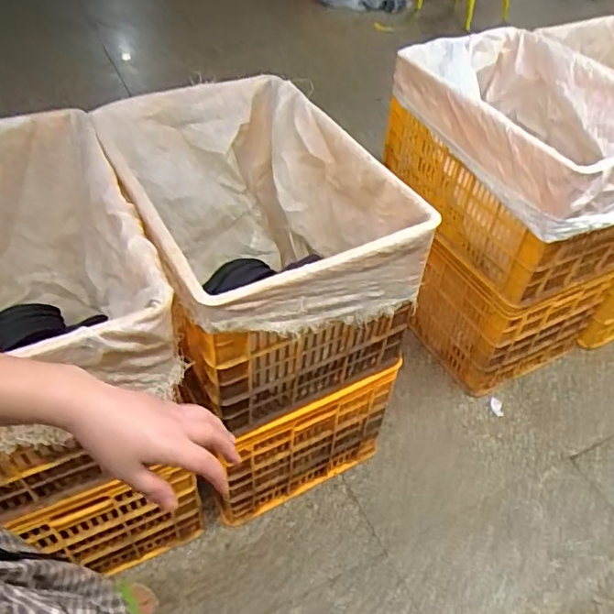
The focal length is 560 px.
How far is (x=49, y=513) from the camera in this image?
1035 millimetres

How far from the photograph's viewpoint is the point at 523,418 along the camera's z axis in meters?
1.704

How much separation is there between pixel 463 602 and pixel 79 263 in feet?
3.967

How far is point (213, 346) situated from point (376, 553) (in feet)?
2.599

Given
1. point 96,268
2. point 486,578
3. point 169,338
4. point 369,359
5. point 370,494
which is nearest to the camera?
point 169,338

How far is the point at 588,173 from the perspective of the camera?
3.814 feet

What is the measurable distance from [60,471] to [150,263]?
0.414 meters

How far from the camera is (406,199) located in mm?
1054

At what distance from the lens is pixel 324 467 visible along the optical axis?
147.7 centimetres

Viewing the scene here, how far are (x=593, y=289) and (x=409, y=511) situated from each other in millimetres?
831

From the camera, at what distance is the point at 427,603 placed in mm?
1303

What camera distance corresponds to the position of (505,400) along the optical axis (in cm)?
173.9

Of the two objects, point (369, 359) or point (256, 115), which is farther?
point (256, 115)

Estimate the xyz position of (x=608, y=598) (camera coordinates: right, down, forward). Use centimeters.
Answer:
(72.5, 70.0, 133.2)

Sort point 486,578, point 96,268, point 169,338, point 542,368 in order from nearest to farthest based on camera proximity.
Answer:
1. point 169,338
2. point 96,268
3. point 486,578
4. point 542,368

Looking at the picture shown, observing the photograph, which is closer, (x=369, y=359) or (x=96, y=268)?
(x=96, y=268)

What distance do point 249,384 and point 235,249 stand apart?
18.47 inches

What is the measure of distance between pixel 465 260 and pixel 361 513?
2.452 ft

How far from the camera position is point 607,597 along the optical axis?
133.3 cm

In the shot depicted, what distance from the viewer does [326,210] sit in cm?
131.0

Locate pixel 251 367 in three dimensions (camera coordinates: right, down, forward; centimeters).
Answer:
(-10.1, 11.1, 101.5)

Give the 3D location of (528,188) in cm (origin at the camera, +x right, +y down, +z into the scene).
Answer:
(49.5, -26.5, 124.2)
